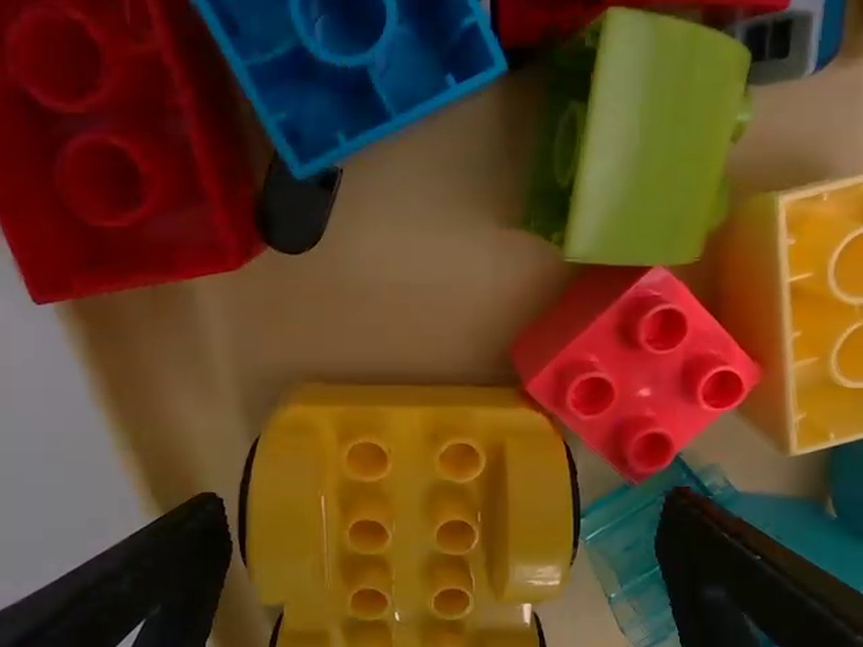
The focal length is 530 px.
Before grasping, the arm should get the yellow block at pixel (819, 325) into the image centre. Should the camera yaw right or left?
a) left b) right
b)
If the robot shifts sideways to the camera's left, does it go away from or toward the small red block at pixel (634, 371)?
a) toward b) away from
b)
Does moving the blue block at pixel (366, 81) leftward, as the camera sees it, eat into the gap between it and the green block at pixel (654, 150)?
a) yes b) no
b)
If the yellow block at pixel (819, 325) were nudged away from the picture's centre line, which way would it travel, right or left?
a) left b) right
b)
In which direction, leftward or rightward from the camera, would a sideways sweep of the blue block at pixel (366, 81) bring it into contact with the green block at pixel (654, 150)?
a) rightward b) leftward
a)
